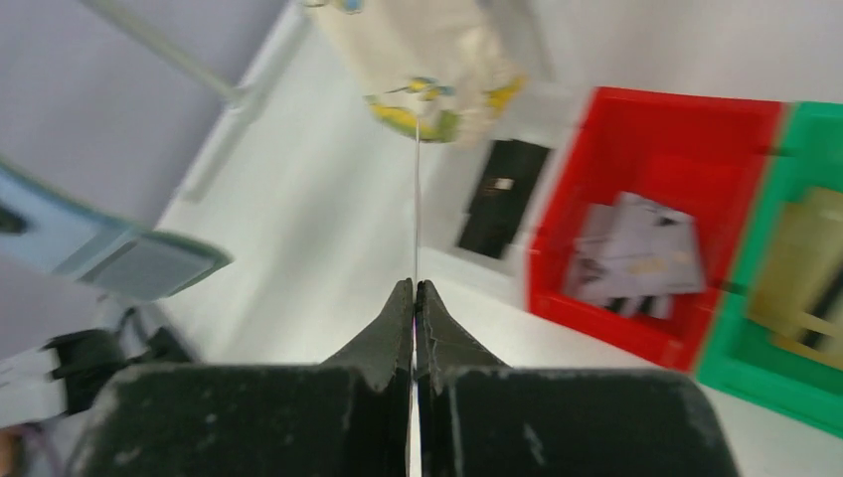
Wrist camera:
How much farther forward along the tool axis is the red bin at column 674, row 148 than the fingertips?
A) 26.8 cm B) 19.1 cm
B
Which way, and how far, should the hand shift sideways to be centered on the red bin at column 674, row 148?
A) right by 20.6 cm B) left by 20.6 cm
A
